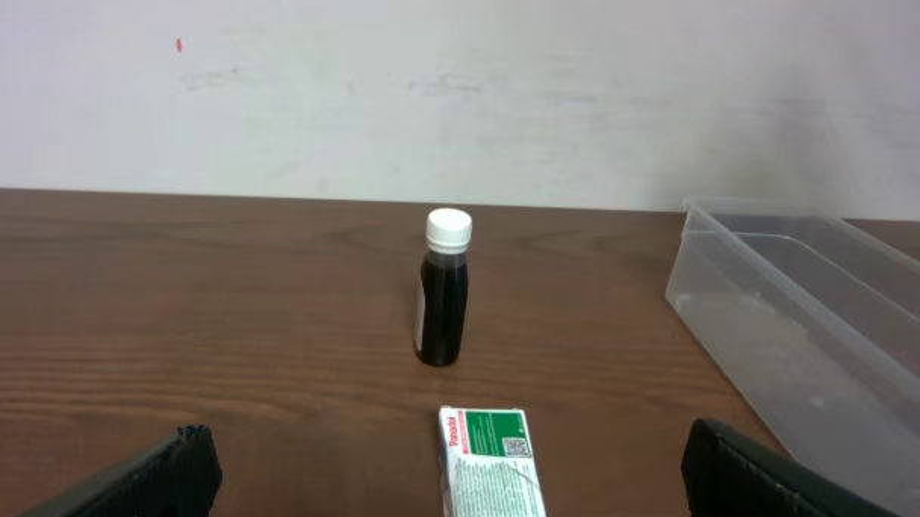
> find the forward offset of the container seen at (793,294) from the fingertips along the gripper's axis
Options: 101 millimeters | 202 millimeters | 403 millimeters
202 millimeters
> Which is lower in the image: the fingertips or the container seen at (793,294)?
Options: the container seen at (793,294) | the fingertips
the fingertips
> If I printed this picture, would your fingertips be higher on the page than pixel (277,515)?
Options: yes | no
yes
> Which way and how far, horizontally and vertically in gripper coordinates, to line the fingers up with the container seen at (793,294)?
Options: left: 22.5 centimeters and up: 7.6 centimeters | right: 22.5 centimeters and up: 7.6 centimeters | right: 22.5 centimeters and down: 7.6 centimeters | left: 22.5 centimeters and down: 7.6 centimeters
right: 22.5 centimeters and down: 7.6 centimeters
